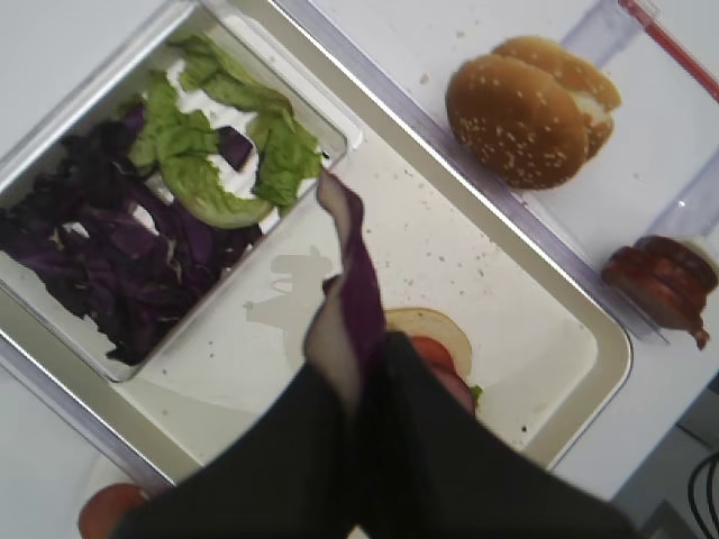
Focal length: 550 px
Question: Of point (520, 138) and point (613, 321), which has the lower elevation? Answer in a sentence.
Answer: Point (613, 321) is lower.

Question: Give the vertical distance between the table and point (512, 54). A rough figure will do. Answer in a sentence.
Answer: Its height is 7 cm.

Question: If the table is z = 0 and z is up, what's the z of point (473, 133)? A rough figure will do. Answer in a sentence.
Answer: Its height is 5 cm.

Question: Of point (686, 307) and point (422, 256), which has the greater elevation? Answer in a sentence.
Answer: It's point (686, 307).

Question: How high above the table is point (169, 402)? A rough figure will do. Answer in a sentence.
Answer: It's 0 cm up.

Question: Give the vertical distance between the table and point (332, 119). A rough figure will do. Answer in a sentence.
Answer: Its height is 3 cm.

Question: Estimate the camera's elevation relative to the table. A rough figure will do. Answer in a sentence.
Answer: The camera is at 36 cm.

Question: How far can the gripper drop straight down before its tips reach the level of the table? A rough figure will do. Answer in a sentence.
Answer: I'd estimate 24 cm.

